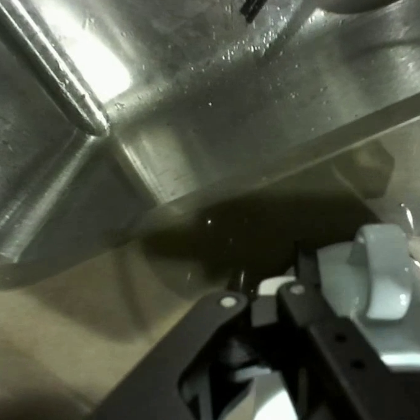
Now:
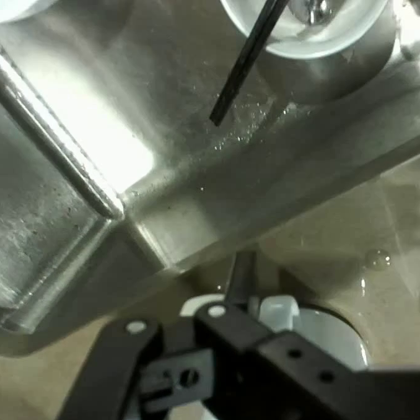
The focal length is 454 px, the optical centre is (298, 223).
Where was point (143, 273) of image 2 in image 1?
[133, 206]
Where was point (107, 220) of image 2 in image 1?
[88, 136]
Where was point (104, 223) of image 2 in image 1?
[84, 139]
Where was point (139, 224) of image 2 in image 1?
[125, 144]
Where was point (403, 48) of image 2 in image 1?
out of view
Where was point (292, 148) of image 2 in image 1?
[314, 66]
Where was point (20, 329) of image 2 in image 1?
[0, 258]
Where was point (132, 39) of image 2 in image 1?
out of view
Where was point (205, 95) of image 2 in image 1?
out of view
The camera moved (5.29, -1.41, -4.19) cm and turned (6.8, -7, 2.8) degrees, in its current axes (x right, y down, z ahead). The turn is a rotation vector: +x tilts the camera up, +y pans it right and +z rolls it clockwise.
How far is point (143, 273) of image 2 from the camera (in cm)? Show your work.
In image 1: (133, 206)
Lens distortion: small
With the camera's turn undone = (133, 206) rotated by (-6.8, 7, -2.8) degrees = (194, 266)
Parallax in x = 194 - 143 = 51 px
Pixels from centre = 194 - 298 = -104 px
Depth = (focal length * move right - pixels from centre * move ahead) / parallax = (454 * 5.29 - (-104) * (-4.19)) / 51 = (2401.66 - 435.76) / 51 = 1965.9 / 51 = 38.5 cm
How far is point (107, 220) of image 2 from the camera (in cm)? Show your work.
In image 1: (88, 136)
Lens distortion: small
With the camera's turn undone = (88, 136) rotated by (-6.8, 7, -2.8) degrees = (152, 202)
Parallax in x = 152 - 107 = 45 px
Pixels from centre = 152 - 298 = -146 px
Depth = (focal length * move right - pixels from centre * move ahead) / parallax = (454 * 5.29 - (-146) * (-4.19)) / 45 = (2401.66 - 611.74) / 45 = 1789.92 / 45 = 39.8 cm
